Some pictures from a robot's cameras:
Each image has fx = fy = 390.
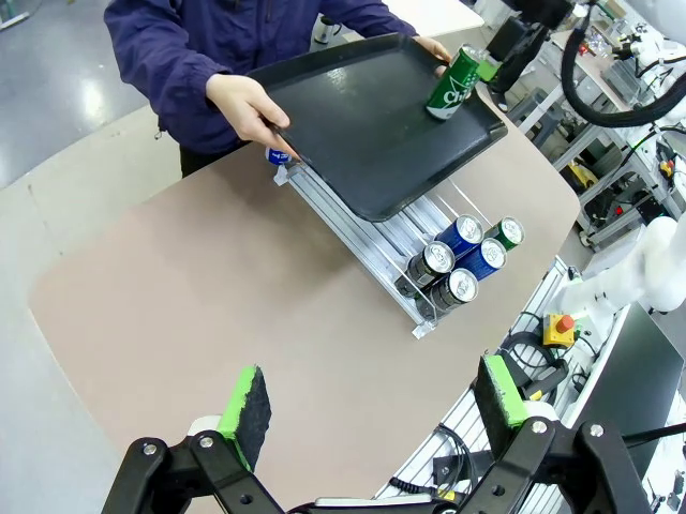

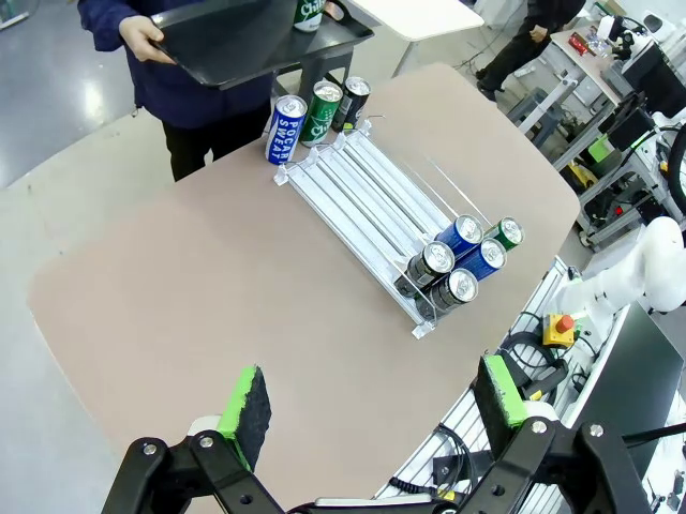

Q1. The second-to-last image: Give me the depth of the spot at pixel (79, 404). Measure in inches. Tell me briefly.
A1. 43.7 inches from the camera.

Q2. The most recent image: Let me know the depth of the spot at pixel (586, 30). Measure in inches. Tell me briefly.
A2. Roughly 69.8 inches from the viewpoint.

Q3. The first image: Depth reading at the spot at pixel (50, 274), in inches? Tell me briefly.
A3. It's 19.4 inches away.

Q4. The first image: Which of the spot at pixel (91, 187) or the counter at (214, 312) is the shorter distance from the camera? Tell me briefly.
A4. That would be the counter at (214, 312).

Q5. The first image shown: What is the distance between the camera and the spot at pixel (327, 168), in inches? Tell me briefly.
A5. That's 20.0 inches.

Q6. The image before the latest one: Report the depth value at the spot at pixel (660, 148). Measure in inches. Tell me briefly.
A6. Somewhere near 70.0 inches.

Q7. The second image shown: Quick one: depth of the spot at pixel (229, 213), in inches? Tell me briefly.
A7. Approximately 24.7 inches.

